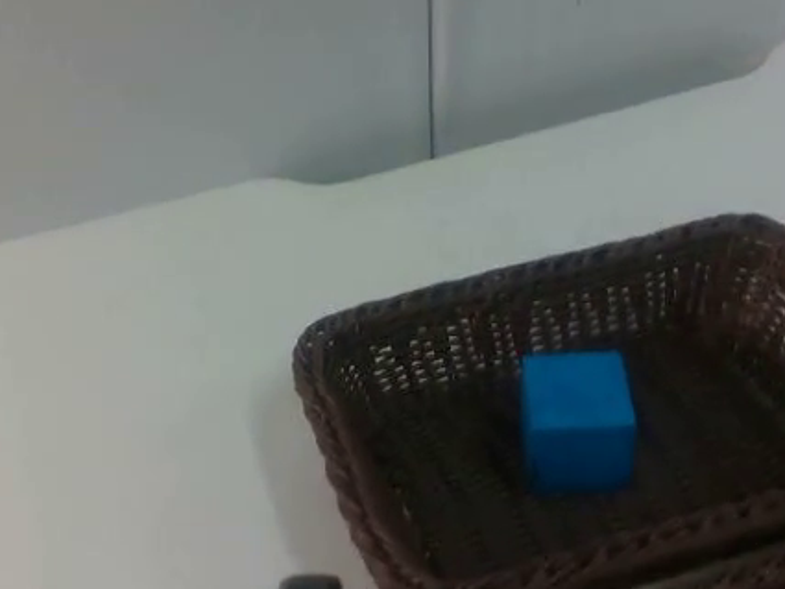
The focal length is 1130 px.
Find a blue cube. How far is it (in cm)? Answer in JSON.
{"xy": [579, 410], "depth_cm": 54.1}
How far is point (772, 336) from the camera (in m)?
0.629
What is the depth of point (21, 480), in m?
0.614
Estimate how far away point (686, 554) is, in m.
0.493
